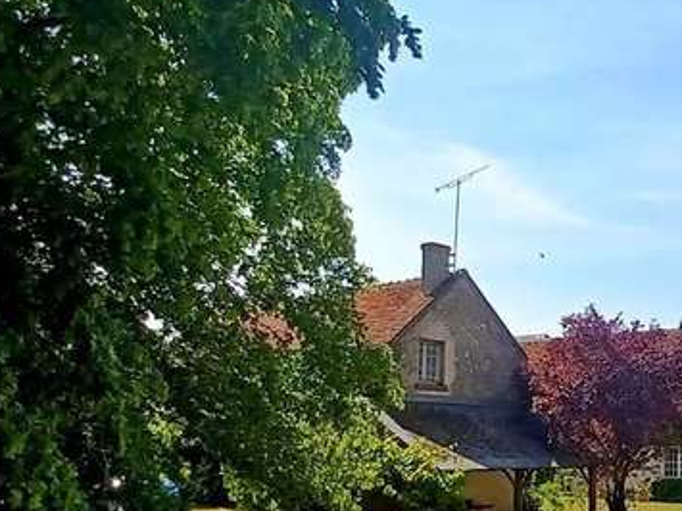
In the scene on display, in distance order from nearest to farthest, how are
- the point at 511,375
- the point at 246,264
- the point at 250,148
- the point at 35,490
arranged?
1. the point at 35,490
2. the point at 250,148
3. the point at 246,264
4. the point at 511,375

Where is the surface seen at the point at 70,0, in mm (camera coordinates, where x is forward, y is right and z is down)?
(7173, -1647, -1659)

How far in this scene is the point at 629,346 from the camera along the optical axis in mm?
27019

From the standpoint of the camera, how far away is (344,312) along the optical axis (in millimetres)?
14921

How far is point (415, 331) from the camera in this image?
102 feet

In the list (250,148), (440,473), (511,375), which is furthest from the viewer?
(511,375)

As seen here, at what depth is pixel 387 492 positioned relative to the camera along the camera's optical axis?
24751 mm

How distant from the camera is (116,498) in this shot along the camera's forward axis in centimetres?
848

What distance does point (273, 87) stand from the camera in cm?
769

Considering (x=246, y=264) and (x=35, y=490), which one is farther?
(x=246, y=264)

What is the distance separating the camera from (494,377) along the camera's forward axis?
107 ft

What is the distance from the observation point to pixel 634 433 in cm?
2648

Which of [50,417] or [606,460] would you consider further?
[606,460]

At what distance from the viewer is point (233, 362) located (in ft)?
43.4

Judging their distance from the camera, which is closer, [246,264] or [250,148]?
[250,148]

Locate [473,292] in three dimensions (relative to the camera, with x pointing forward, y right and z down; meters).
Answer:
(32.92, 4.77, 1.34)

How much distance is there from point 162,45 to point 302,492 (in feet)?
25.5

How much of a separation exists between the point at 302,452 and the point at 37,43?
24.5ft

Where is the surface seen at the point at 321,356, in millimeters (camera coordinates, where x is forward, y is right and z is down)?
(14562, -178, 1555)

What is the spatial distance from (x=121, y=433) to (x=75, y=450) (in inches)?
35.4

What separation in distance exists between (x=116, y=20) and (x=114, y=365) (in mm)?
2444

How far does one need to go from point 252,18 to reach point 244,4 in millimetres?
111

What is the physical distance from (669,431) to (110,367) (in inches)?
906
